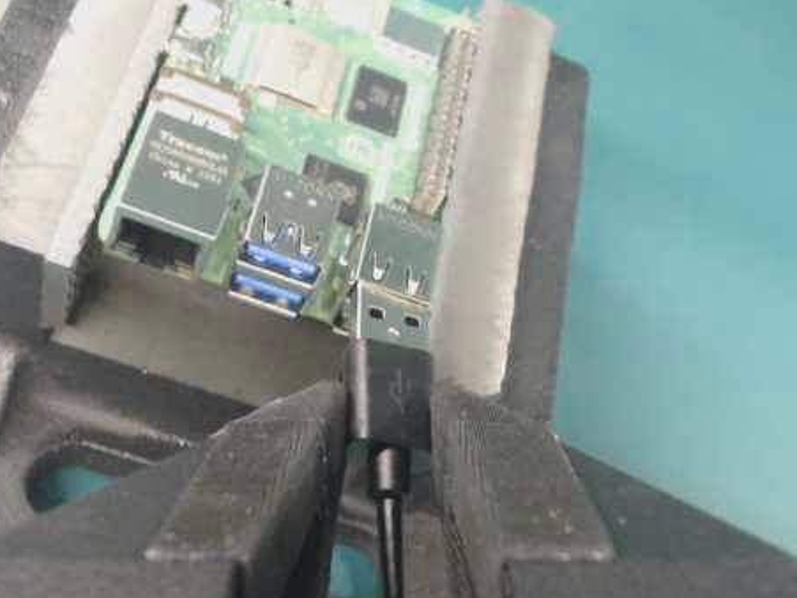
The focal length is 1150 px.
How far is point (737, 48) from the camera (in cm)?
39.4
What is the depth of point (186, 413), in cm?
22.6
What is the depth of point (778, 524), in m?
0.29
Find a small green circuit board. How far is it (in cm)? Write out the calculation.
Pixel: (308, 87)
Opposite edges: (158, 79), (445, 184)
Size in pixels = √((445 − 158)² + (184 − 79)²) = 306 px
True size ≈ 5.7 cm
Distance = focal length × true size / size in pixels = 1150 × 5.7 / 306 = 21.4 cm
